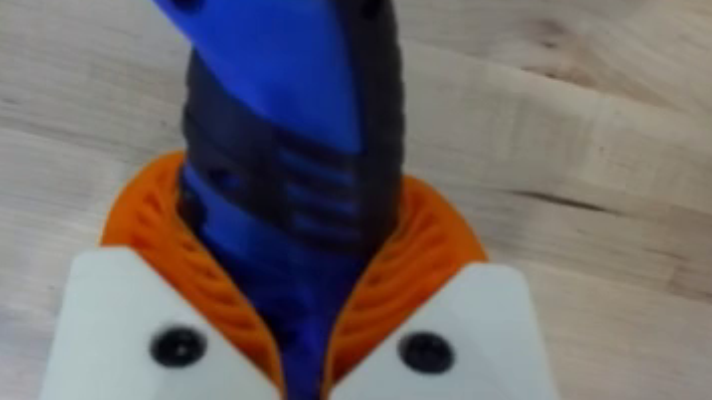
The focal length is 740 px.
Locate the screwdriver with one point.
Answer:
(282, 141)

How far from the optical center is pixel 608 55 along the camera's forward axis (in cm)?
38.4

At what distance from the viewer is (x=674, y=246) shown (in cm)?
40.6

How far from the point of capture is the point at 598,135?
0.39m

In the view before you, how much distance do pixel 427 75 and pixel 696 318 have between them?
195 millimetres

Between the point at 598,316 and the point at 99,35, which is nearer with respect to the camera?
the point at 99,35

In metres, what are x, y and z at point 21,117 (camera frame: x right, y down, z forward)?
(-0.167, -0.041, 0.351)

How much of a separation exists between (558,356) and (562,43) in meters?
0.17

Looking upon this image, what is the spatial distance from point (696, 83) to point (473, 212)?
131 mm

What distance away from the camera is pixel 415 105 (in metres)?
0.38

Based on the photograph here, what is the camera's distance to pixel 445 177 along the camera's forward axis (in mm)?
384

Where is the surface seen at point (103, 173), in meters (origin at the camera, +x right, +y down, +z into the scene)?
(-0.128, -0.013, 0.361)

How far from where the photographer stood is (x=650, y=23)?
0.38 metres

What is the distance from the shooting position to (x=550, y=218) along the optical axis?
1.296 ft

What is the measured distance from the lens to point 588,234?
39.9 cm

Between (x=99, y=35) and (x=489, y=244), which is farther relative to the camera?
(x=489, y=244)

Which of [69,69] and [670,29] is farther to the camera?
[670,29]

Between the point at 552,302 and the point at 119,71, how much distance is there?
253mm
